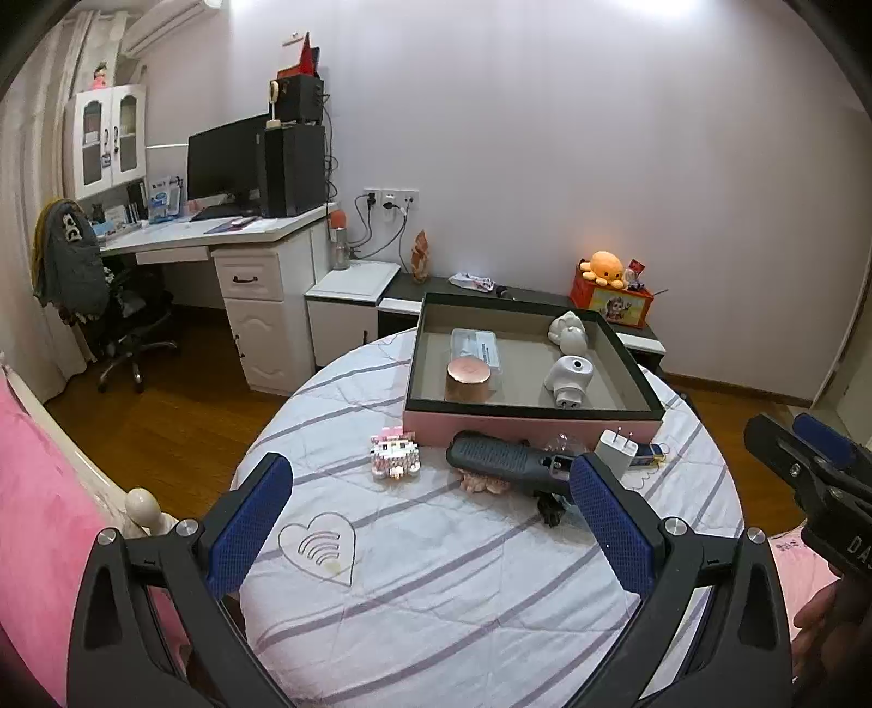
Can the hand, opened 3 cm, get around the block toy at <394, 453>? no
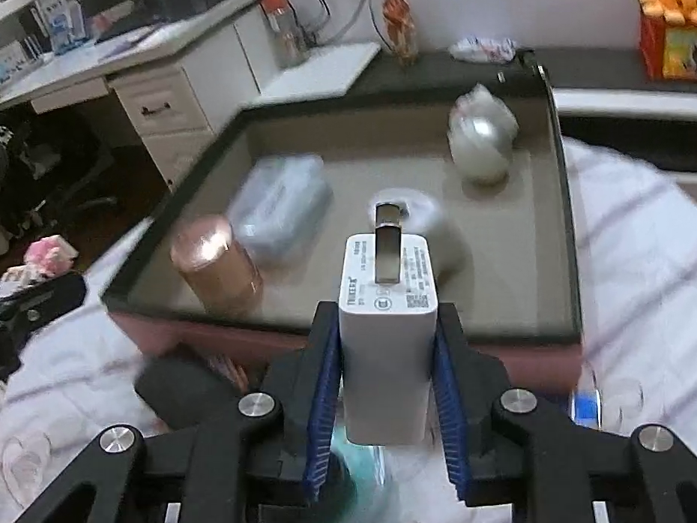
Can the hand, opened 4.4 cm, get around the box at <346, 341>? yes
